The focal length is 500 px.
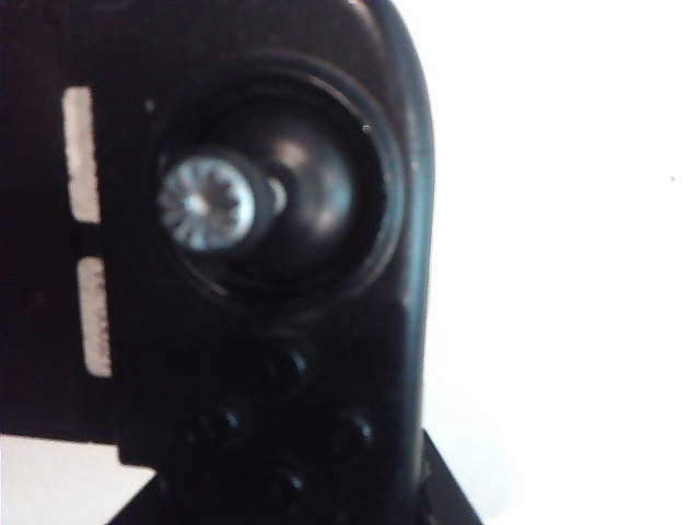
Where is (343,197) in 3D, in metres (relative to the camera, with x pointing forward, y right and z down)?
(0.066, -0.002, -0.008)

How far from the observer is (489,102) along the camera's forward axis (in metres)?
0.092

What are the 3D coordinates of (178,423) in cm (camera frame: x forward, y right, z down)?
(7.6, -2.7, 2.5)

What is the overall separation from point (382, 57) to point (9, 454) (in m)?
0.145

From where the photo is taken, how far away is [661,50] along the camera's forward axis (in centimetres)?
8.6

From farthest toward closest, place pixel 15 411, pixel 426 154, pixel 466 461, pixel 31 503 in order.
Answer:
pixel 31 503 → pixel 466 461 → pixel 15 411 → pixel 426 154

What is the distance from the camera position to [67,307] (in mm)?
81

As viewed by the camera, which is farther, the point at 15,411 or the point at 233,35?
the point at 15,411

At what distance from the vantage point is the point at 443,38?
0.090 meters

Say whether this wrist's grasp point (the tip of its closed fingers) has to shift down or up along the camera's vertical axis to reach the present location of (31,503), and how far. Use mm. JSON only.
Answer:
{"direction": "down", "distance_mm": 31}

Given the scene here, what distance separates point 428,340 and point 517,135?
0.150 ft

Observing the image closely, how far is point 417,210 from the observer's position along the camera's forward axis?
65 millimetres

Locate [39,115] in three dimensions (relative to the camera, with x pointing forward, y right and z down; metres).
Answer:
(0.075, -0.048, -0.022)

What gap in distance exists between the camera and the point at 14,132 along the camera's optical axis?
0.077 m

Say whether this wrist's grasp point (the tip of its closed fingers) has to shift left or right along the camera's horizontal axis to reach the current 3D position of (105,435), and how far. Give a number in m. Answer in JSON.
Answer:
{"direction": "left", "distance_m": 0.033}

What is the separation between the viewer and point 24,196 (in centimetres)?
7.9

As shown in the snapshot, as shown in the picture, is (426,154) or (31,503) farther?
(31,503)

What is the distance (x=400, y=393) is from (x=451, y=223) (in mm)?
42

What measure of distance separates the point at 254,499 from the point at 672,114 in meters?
0.095

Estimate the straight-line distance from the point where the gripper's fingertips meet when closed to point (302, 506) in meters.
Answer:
0.021

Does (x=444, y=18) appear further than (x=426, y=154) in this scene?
Yes

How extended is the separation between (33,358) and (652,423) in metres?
0.120

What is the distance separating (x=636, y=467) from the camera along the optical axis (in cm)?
10.8

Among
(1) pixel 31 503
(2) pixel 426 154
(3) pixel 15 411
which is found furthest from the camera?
(1) pixel 31 503

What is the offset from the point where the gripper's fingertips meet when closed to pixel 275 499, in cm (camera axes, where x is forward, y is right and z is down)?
(-2.1, -0.3, -0.2)

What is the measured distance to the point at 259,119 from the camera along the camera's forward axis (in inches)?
2.57
